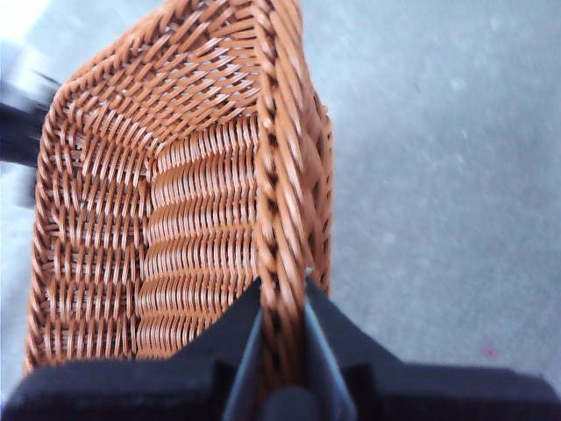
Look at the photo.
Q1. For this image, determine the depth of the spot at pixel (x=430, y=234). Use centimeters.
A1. 36.3

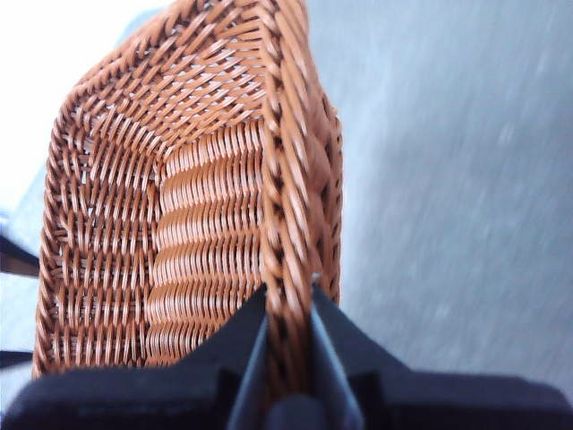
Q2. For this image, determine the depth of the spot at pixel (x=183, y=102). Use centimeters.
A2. 23.9

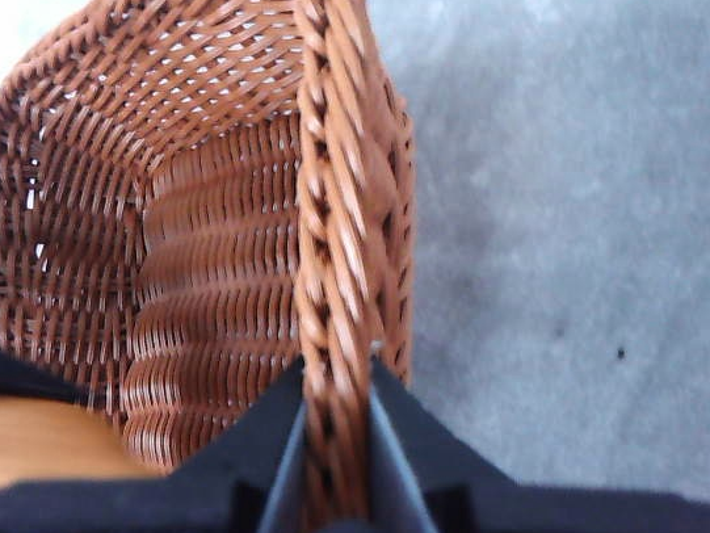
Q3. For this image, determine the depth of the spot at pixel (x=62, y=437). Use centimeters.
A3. 18.1

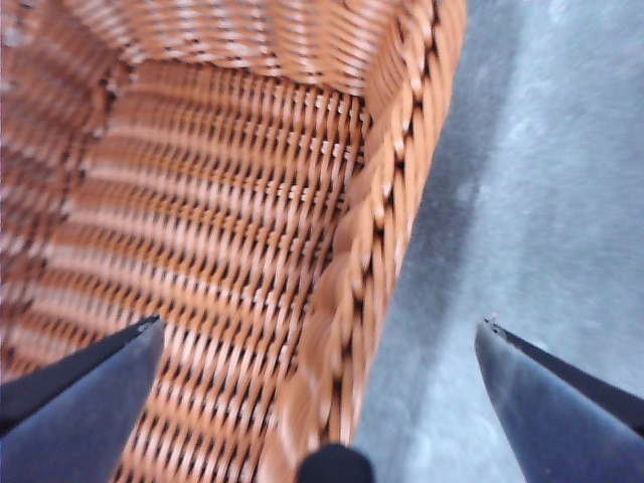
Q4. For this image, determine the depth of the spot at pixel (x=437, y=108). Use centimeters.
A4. 13.2

